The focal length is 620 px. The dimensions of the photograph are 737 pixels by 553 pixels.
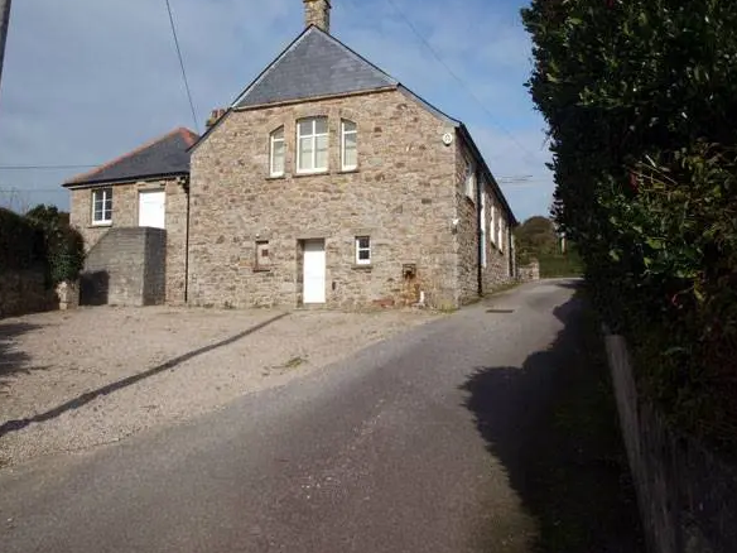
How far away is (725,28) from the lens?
2.78 metres

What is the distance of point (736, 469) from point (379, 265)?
16.4 m

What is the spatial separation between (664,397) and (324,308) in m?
16.4

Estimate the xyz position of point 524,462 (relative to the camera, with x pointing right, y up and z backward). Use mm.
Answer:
(1516, -1810, -5995)

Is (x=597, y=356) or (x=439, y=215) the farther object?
(x=439, y=215)

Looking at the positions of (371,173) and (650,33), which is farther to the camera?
(371,173)

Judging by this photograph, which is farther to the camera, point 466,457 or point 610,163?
point 466,457

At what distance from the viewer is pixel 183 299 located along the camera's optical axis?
21663 mm

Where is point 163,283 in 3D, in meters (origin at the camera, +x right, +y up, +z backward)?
(-7.34, -0.25, -21.99)

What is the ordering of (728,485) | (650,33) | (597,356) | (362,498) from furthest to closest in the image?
1. (597,356)
2. (362,498)
3. (650,33)
4. (728,485)

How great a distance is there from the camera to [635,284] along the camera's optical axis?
327 cm

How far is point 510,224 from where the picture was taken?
35.4 meters

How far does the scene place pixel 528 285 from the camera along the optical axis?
2697 centimetres

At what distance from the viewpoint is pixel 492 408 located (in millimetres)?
7807

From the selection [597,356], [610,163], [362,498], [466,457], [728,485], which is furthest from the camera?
[597,356]

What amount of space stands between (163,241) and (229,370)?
12.9 m

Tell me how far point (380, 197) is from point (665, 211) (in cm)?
1601

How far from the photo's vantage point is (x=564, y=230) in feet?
17.7

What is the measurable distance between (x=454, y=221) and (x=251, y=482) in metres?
13.2

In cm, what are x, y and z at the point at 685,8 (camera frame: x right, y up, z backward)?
(154, 130, -299)

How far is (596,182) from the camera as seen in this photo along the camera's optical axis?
3893 mm

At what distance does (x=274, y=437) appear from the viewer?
6.79m

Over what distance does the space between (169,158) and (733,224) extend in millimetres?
24224
